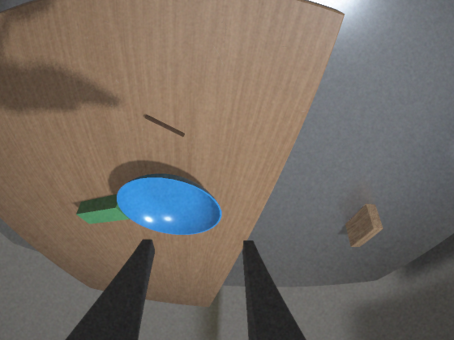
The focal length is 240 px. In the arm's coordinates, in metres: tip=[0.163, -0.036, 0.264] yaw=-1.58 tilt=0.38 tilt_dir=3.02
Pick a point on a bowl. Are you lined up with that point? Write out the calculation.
Bowl: pixel (169, 204)
Going straight down, the gripper lands at: (215, 87)
Gap right in the picture ≈ -0.094 m
Gap up in the picture ≈ -0.247 m
Picture right, in the arm's axes = (cos(yaw), sin(yaw)) = (cos(-1.58), sin(-1.58)) = (-0.009, -1.000)
Picture up, in the arm's axes = (-sin(yaw), cos(yaw)) = (1.000, -0.009)
Move = gap right × picture right + gap up × picture up = -0.094 × (-0.009, -1.000) + (-0.247) × (1.000, -0.009) = (-0.246, 0.096) m
New position = tip + move = (0.163, -0.036) + (-0.246, 0.096) = (-0.083, 0.060) m
Distance to move = √((-0.246)² + 0.096²) = 0.264 m
Lined up (within 0.02 m)? 0.264 ≥ 0.02, so no
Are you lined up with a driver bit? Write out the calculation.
Driver bit: pixel (164, 125)
Going straight down, the gripper lands at: (215, 87)
Gap right in the picture ≈ -0.067 m
Gap up in the picture ≈ -0.055 m
Picture right, in the arm's axes = (cos(yaw), sin(yaw)) = (cos(-1.58), sin(-1.58)) = (-0.009, -1.000)
Picture up, in the arm's axes = (-sin(yaw), cos(yaw)) = (1.000, -0.009)
Move = gap right × picture right + gap up × picture up = -0.067 × (-0.009, -1.000) + (-0.055) × (1.000, -0.009) = (-0.054, 0.067) m
New position = tip + move = (0.163, -0.036) + (-0.054, 0.067) = (0.109, 0.031) m
Distance to move = √((-0.054)² + 0.067²) = 0.086 m
Lined up (within 0.02 m)? 0.086 ≥ 0.02, so no
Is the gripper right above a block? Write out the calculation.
Block: pixel (100, 210)
Going straight down, the gripper lands at: (215, 87)
Gap right in the picture ≈ -0.231 m
Gap up in the picture ≈ -0.238 m
Picture right, in the arm's axes = (cos(yaw), sin(yaw)) = (cos(-1.58), sin(-1.58)) = (-0.009, -1.000)
Picture up, in the arm's axes = (-sin(yaw), cos(yaw)) = (1.000, -0.009)
Move = gap right × picture right + gap up × picture up = -0.231 × (-0.009, -1.000) + (-0.238) × (1.000, -0.009) = (-0.236, 0.233) m
New position = tip + move = (0.163, -0.036) + (-0.236, 0.233) = (-0.073, 0.197) m
Distance to move = √((-0.236)² + 0.233²) = 0.332 m
Lined up (within 0.02 m)? 0.332 ≥ 0.02, so no
